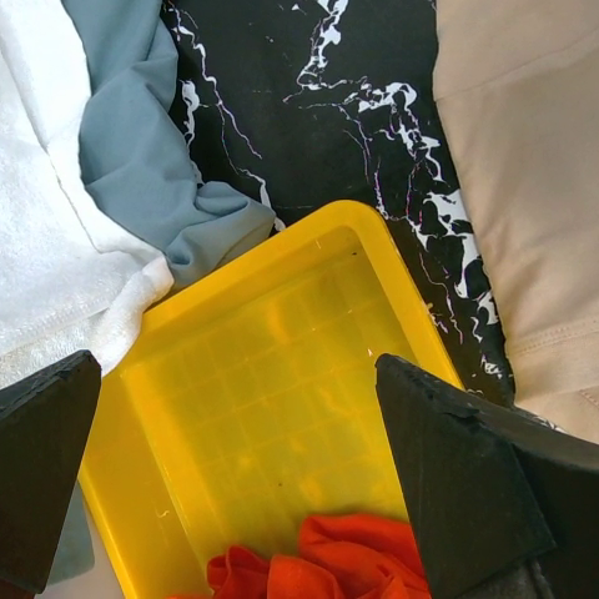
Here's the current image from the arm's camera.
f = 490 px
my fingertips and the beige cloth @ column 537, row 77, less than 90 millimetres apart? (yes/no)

no

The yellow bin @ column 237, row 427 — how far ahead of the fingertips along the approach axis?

6.8 centimetres

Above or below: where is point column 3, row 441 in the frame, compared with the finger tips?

below

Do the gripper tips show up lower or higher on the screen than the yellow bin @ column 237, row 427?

higher

